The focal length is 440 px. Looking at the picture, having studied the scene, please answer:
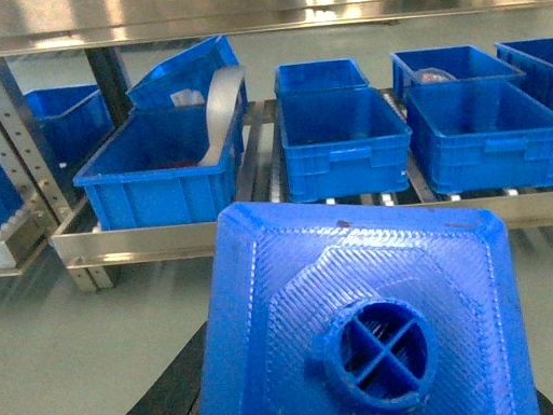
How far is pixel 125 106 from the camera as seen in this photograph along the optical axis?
1773mm

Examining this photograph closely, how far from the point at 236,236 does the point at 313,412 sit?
29 millimetres

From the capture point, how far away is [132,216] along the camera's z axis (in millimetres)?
1090

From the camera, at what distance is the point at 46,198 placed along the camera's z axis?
4.000 ft

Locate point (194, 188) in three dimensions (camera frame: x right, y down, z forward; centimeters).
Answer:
(-19.1, -4.5, 103.5)

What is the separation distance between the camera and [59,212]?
1.247 meters

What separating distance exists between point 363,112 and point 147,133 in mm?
725

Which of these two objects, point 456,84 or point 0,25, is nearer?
point 0,25

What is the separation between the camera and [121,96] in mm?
1751

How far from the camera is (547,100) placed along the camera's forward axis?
144.8 cm

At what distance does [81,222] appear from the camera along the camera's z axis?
1205 mm

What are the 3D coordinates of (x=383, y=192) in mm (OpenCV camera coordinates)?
(281, -39, 1131)

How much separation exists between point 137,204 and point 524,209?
37.25 inches

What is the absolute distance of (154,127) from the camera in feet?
4.856

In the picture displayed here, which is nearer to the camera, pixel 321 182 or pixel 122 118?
pixel 321 182

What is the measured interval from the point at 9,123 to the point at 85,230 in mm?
310

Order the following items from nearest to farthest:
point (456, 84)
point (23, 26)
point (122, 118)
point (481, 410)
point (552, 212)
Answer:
point (481, 410)
point (23, 26)
point (552, 212)
point (456, 84)
point (122, 118)

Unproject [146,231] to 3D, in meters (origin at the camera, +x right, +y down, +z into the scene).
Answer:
(-0.319, 0.059, 1.091)

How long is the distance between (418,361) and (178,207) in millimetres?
1041

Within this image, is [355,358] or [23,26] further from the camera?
[23,26]

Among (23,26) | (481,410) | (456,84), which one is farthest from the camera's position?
(456,84)

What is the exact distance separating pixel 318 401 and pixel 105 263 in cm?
118.1

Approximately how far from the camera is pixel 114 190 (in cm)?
104.6
